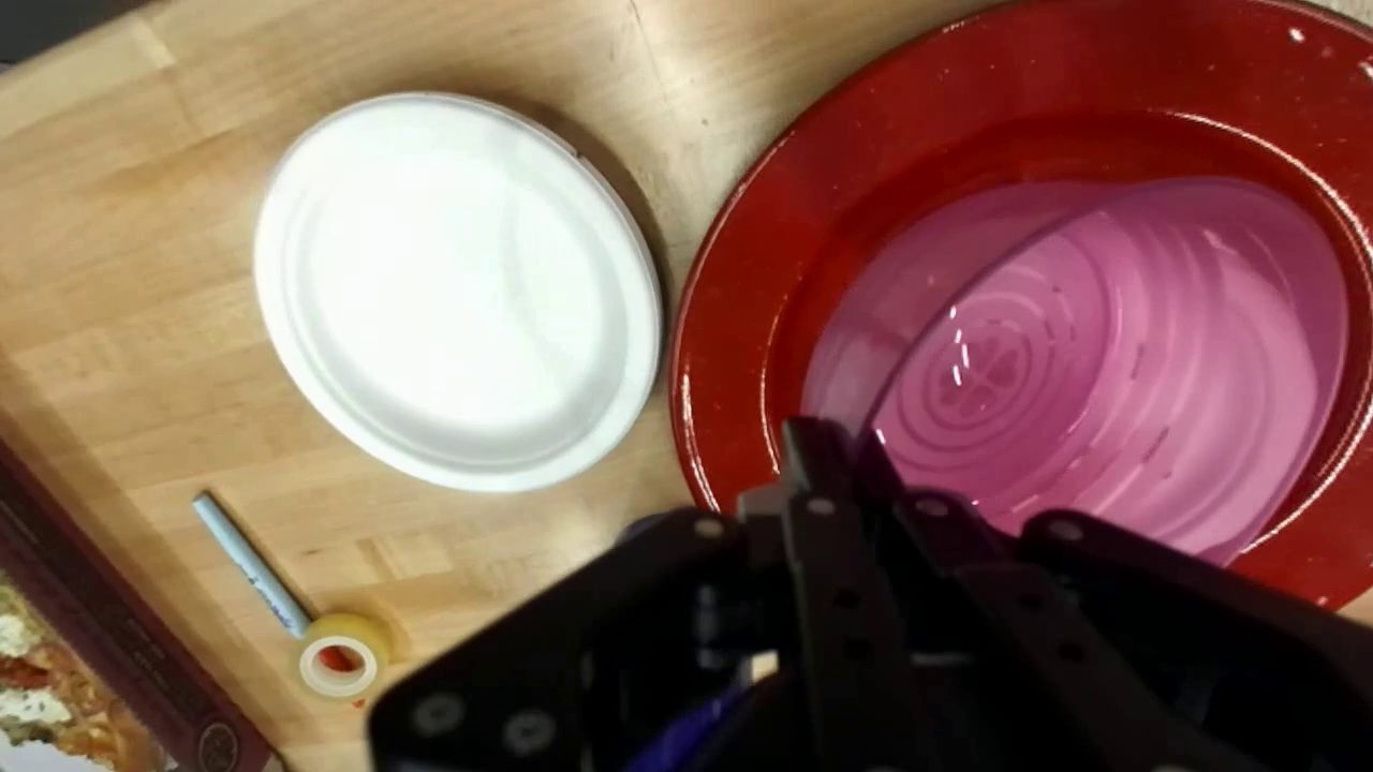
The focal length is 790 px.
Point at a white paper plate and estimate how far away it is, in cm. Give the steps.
Position in the image: (455, 266)
Opposite edges: (267, 196), (650, 387)
Size in pixels = √((650 - 267)² + (387 - 196)²) = 428 px
True size ≈ 15.0 cm
Distance from the camera = focal length × true size / size in pixels = 790 × 15.0 / 428 = 27.7 cm
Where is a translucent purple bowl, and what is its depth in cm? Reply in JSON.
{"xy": [1079, 352], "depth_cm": 20.5}
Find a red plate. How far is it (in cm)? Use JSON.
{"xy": [1079, 89], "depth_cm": 22.7}
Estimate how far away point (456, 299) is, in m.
0.296
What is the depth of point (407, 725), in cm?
8.0
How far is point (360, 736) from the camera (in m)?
0.078
